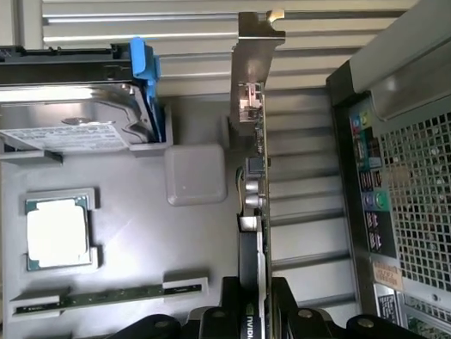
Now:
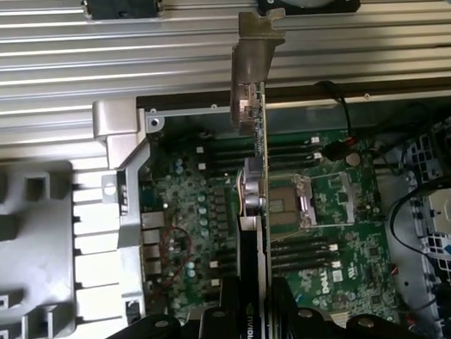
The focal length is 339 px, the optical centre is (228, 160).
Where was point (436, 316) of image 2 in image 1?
out of view
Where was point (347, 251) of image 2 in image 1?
out of view
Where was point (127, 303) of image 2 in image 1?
out of view
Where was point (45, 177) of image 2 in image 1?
hidden
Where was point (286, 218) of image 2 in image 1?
out of view
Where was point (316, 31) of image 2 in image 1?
out of view
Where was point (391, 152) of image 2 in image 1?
out of view
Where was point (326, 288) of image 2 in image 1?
out of view
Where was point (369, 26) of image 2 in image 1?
out of view
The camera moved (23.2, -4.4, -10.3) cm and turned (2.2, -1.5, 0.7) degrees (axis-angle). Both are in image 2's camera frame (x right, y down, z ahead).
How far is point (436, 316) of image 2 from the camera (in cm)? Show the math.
Match in image 1: out of view, so can't triangulate
Depth by eye: about 43.4 cm
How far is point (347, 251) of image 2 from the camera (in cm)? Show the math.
Match in image 1: out of view, so can't triangulate
Depth by eye: about 42.7 cm
